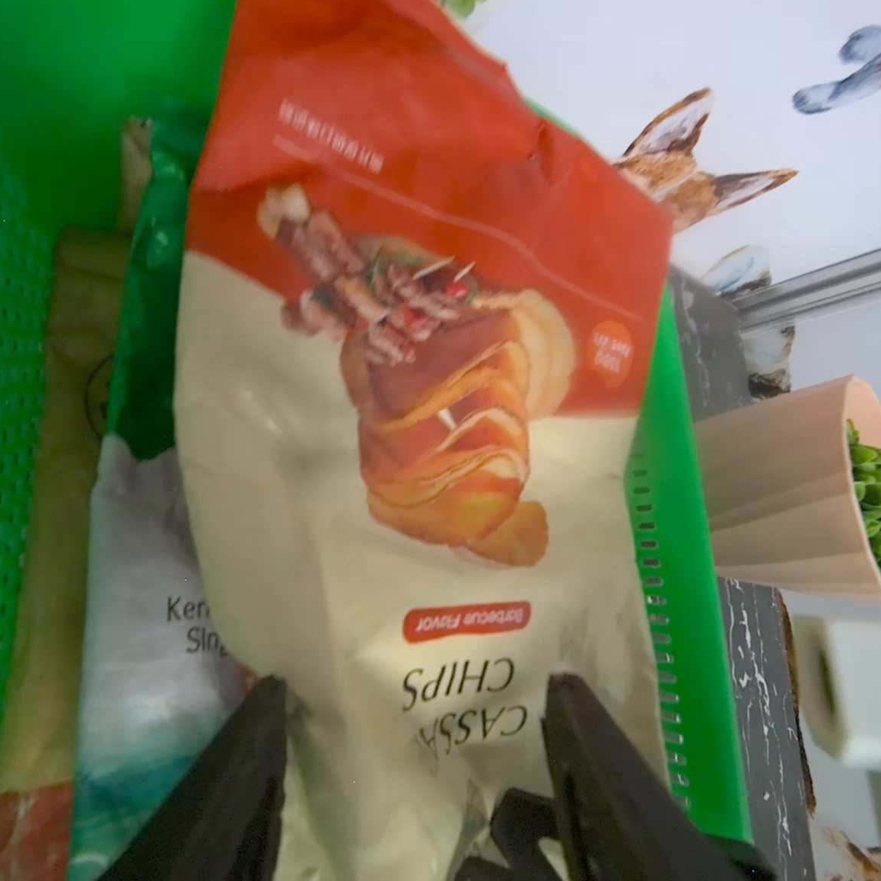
Operator: I need the offset from my fingertips to the orange-and-cream bag seen at <427, 261> along my own left/right, up/down and forward/back axes.
Robot: right by 1 mm; up by 58 mm; forward by 88 mm
